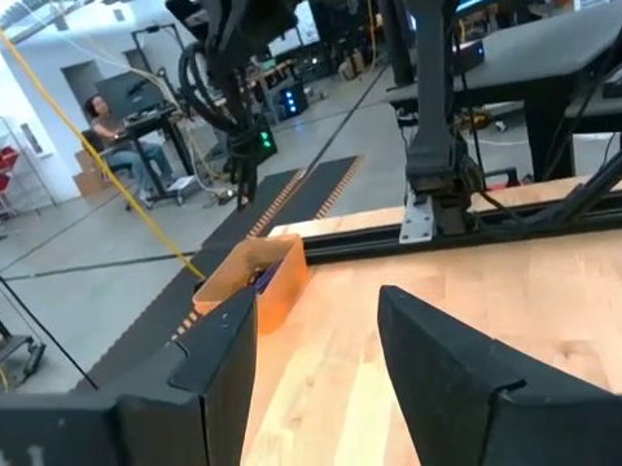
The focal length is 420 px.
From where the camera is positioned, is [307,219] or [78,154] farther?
[78,154]

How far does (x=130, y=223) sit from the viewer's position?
4.457 metres

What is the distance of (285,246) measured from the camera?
718 mm

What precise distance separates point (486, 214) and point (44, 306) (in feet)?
11.556

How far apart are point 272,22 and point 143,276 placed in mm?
3070

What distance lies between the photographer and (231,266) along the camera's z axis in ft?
2.328

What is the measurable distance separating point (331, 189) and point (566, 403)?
3.429 m

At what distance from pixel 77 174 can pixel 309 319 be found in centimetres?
624.6

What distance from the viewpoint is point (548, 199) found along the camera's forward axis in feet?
2.180

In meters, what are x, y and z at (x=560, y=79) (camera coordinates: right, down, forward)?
(0.458, -0.284, 0.811)

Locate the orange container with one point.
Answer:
(254, 277)

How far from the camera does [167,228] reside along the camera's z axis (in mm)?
3900

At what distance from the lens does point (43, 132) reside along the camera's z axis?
5438 millimetres

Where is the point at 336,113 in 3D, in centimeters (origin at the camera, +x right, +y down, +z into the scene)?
(32.7, -162.0, 573.5)

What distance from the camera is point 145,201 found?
4.960m

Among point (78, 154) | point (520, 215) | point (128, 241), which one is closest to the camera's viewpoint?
point (520, 215)

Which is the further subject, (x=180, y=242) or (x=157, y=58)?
(x=157, y=58)

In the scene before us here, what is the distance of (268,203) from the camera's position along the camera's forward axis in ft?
11.921
